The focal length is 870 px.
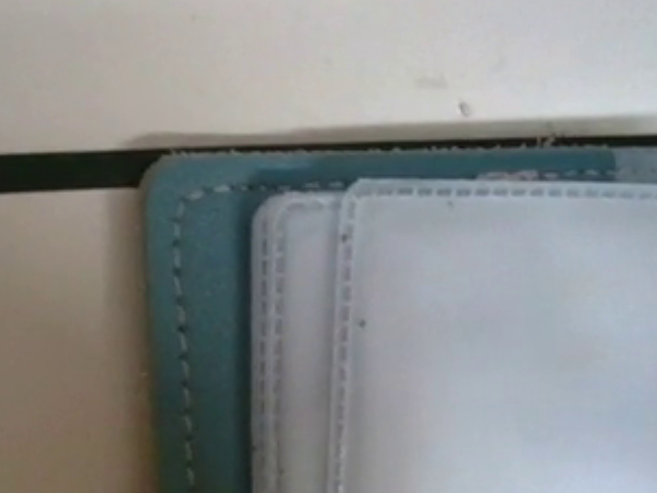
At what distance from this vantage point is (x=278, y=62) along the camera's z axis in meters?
0.096

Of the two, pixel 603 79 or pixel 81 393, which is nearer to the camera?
pixel 81 393

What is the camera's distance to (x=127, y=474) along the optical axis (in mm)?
92

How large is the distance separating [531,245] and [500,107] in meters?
0.018

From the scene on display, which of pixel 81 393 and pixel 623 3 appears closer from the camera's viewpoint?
pixel 81 393

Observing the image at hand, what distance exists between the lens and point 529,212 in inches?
3.90

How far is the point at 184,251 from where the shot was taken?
0.089 metres

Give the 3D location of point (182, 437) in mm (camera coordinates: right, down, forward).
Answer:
(-16, 20, 90)

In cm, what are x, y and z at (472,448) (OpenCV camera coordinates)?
(1.6, 2.3, 9.9)

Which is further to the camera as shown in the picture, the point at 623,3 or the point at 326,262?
the point at 623,3

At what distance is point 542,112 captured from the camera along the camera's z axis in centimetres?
11.0

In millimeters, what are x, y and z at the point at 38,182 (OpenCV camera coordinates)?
(-29, -7, 86)

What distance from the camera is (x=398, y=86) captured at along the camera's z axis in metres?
0.102

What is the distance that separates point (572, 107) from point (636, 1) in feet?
0.051

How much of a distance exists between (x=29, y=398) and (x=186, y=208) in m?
0.026

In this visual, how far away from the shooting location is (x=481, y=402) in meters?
0.098

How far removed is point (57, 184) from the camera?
0.087m

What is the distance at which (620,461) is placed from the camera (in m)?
0.106

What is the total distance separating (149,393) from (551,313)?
0.046m

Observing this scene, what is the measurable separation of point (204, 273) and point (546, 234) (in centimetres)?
3.9
